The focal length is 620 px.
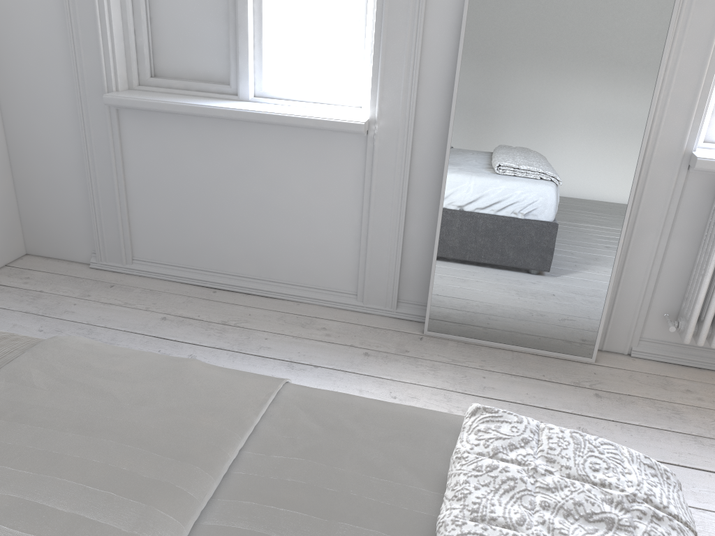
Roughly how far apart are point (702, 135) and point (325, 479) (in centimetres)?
191

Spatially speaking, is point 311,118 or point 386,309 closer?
point 311,118

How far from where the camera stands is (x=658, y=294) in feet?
7.78

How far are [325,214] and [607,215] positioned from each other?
1.09m

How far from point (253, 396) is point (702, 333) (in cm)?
181

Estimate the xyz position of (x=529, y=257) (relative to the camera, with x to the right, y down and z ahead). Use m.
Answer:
(0.65, -0.03, 2.32)

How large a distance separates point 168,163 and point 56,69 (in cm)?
60

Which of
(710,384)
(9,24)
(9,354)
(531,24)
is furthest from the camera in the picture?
(9,24)

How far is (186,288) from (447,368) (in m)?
1.23

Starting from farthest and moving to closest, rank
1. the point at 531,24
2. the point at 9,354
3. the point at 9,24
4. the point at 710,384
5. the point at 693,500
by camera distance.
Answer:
the point at 9,24 → the point at 710,384 → the point at 531,24 → the point at 693,500 → the point at 9,354

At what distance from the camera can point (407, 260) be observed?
256 cm

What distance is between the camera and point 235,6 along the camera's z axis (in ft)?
7.89

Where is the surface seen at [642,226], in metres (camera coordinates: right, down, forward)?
(1.04, -0.14, 2.26)

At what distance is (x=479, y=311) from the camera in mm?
2439

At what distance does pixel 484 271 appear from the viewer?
7.81 ft

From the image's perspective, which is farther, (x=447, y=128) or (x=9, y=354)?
(x=447, y=128)

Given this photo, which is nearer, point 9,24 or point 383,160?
point 383,160

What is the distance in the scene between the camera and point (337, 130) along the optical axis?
237 cm

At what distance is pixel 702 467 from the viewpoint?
1888mm

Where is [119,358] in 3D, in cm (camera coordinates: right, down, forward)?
(-50, 19, 129)

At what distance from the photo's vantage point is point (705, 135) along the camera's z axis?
2.20m

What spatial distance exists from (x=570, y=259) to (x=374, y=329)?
81 centimetres

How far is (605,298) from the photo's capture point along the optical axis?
2.31 m
